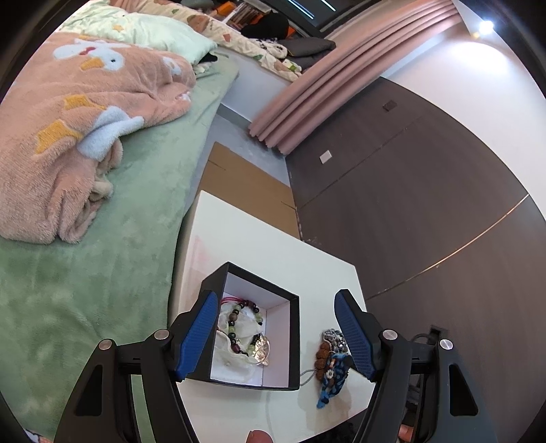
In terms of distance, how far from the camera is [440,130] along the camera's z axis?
2.398ft

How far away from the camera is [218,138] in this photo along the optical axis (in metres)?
1.27

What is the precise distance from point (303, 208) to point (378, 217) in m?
0.57

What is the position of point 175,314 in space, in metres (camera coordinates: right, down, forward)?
(-0.104, 0.081, 0.194)

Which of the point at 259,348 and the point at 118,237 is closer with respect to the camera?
the point at 118,237

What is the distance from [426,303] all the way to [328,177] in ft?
3.18

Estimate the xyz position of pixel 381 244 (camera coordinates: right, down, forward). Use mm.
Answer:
(481, 36, 864)

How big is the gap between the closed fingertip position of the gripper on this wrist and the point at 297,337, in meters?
0.12

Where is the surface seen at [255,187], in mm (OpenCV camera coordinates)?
(-117, -301, 1262)

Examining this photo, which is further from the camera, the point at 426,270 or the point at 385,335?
the point at 426,270

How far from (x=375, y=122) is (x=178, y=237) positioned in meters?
1.38

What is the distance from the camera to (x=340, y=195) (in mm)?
1165

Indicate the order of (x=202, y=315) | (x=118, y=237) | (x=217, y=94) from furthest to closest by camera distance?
(x=217, y=94), (x=118, y=237), (x=202, y=315)

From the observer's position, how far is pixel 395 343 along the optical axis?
0.07m

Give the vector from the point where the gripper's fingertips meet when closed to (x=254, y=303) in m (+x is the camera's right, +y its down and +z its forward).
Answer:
(-0.026, 0.050, 0.128)

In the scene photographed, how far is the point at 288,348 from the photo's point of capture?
0.21 m

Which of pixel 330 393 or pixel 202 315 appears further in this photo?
pixel 330 393

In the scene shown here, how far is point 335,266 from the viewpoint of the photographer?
1.561 ft

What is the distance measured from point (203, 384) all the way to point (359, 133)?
1.48 m

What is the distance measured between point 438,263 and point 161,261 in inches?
34.06

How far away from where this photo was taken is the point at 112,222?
18.4 cm

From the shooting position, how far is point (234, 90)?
131.9 centimetres

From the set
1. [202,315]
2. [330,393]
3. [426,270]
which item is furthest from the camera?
[426,270]

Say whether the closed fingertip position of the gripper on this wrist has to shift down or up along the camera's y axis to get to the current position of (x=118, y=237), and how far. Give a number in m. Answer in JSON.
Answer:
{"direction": "up", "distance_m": 0.034}

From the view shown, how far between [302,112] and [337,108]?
299 millimetres

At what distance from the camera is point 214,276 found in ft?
0.68

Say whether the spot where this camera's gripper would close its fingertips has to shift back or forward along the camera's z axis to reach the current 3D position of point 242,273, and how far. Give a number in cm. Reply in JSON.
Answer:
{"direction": "forward", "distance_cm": 8.2}
